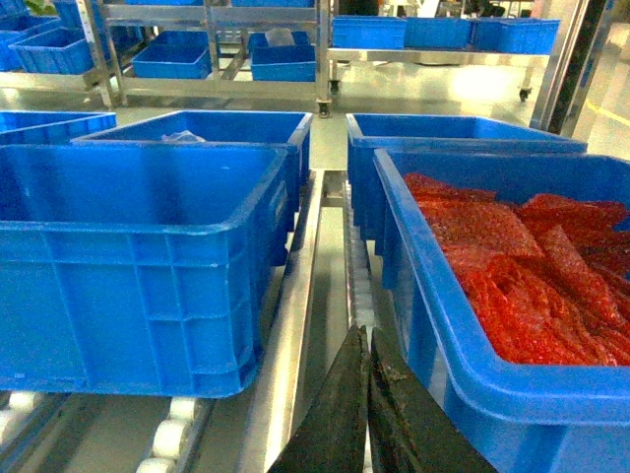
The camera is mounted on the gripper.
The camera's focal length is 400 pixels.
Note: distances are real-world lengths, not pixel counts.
The Euclidean distance from point (x=109, y=240) to point (x=48, y=409) measures 200 mm.
The camera sees point (x=88, y=359) at a depth of 328 mm.
Comparing point (x=485, y=206) and point (x=109, y=240), the more distant object is point (x=485, y=206).
